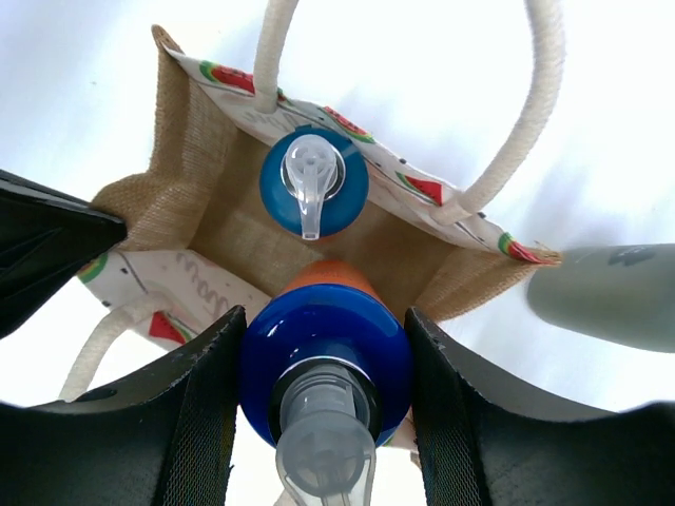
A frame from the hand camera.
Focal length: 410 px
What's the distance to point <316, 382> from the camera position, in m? 0.097 metres
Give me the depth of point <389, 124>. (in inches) 13.6 inches
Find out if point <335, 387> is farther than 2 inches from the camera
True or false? true
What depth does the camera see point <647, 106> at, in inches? 13.9 inches
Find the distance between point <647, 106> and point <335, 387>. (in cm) 40.5 centimetres
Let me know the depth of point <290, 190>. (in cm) 19.4 centimetres
